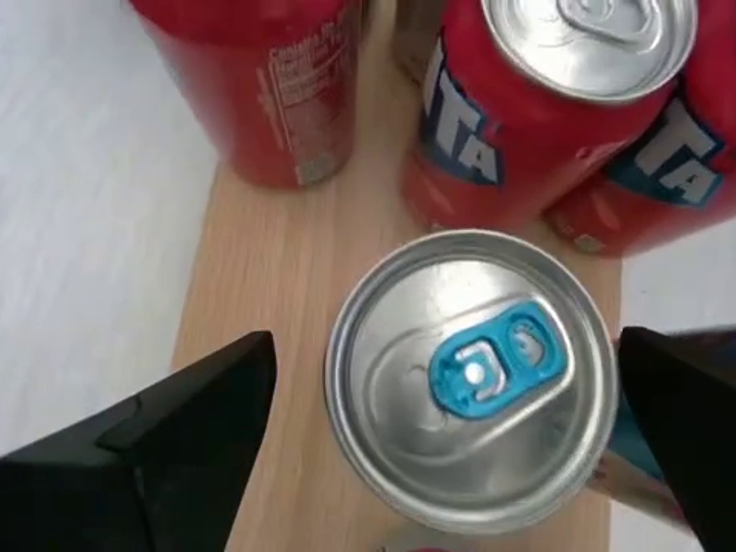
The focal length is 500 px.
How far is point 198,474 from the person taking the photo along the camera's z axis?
0.074 meters

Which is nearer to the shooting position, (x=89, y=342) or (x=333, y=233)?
(x=333, y=233)

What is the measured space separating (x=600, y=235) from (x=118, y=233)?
23.4cm

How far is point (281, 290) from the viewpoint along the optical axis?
0.218 m

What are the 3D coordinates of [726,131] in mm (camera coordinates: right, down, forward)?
(92, -37, 121)

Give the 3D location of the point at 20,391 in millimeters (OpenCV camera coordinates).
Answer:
(-166, 56, 247)

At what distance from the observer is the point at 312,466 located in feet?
0.671

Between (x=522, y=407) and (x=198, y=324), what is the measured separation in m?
0.156

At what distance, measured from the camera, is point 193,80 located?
147 mm

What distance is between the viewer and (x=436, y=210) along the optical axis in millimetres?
198

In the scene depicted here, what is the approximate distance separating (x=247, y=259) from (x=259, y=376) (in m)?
0.131

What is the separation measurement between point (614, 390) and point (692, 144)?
0.268 feet

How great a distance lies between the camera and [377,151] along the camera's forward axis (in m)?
0.232

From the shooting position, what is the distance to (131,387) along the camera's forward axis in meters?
0.250

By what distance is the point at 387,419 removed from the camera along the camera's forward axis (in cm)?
9.6

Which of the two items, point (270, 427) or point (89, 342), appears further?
point (89, 342)

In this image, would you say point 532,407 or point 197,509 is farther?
point 532,407

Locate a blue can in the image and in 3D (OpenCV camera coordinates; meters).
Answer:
(471, 376), at (0.020, 0.020, 0.096)
